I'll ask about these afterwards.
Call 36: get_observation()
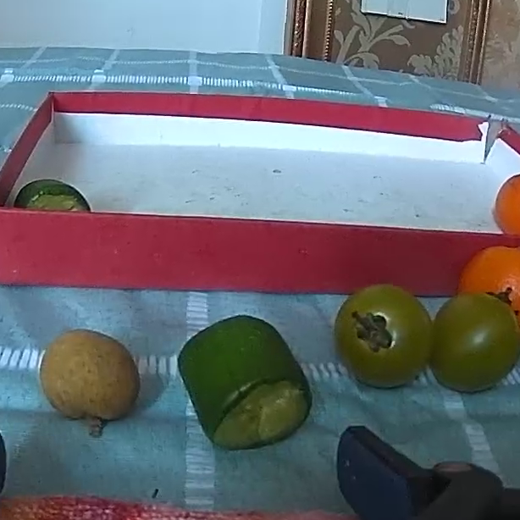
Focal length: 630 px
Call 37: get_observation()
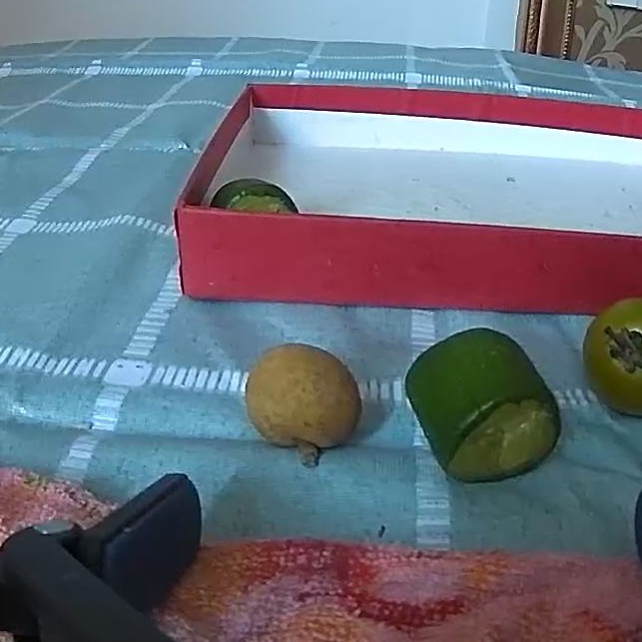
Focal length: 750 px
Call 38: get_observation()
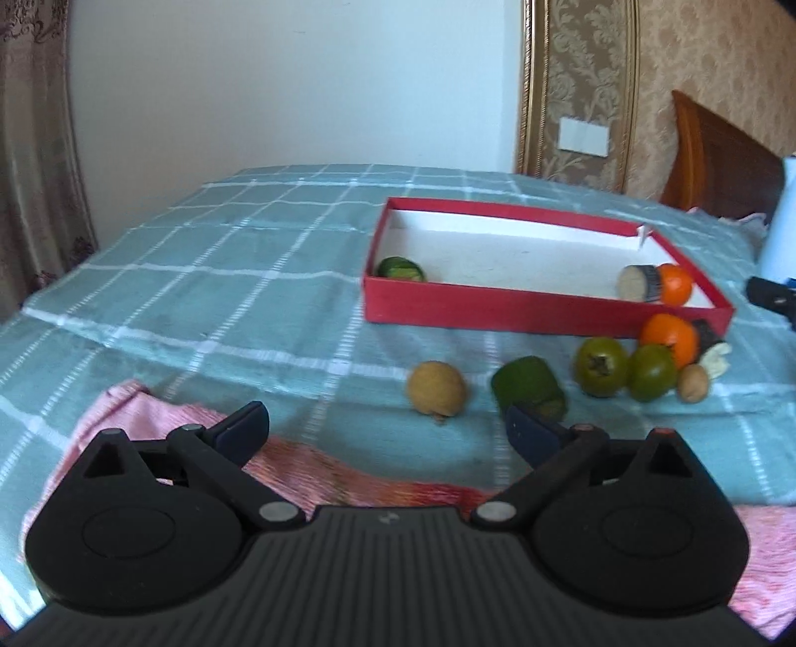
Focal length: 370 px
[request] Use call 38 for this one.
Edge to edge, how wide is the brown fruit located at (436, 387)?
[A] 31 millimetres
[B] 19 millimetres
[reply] A
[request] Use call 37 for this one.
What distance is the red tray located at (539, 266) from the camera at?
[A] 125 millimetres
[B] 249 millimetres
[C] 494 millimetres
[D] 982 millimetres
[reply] B
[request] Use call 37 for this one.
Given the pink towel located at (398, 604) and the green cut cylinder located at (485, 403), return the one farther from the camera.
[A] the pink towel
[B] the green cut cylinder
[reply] B
